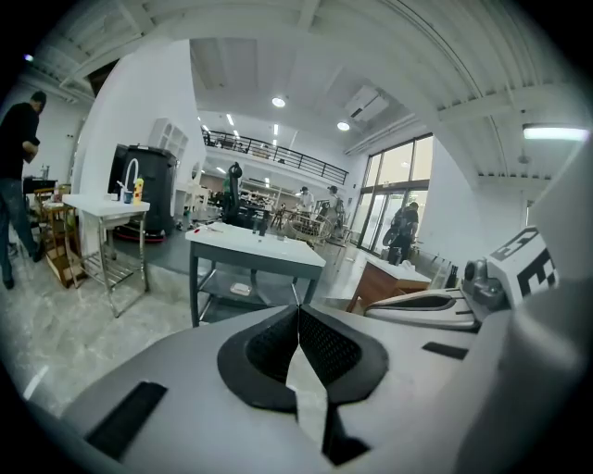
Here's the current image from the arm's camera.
Depth estimate for point column 289, row 168, please.
(1) 6.01 metres (2) 1.77 metres (3) 3.26 metres
-> (1) 6.01 metres
Which sits further from the lens, point column 364, row 188 or point column 170, row 208?
(1) point column 364, row 188 (2) point column 170, row 208
-> (1) point column 364, row 188
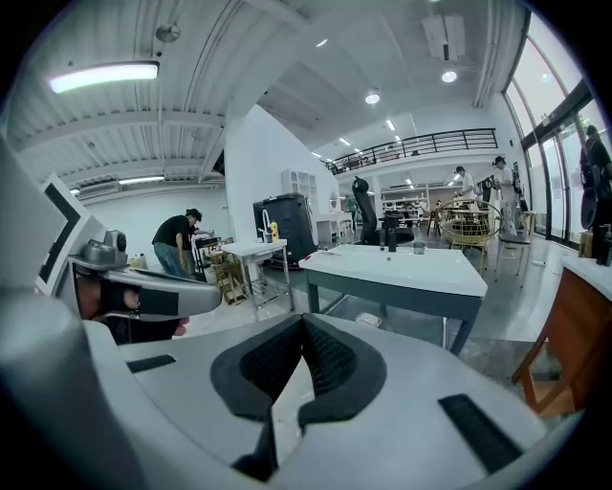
Depth estimate for point column 214, row 142, please.
(1) 2.10 metres (2) 0.71 metres (3) 1.22 metres (4) 0.41 metres
-> (1) 2.10 metres
Which sits further from the lens, point column 216, row 205 or point column 293, row 196?
(1) point column 216, row 205 (2) point column 293, row 196
-> (1) point column 216, row 205
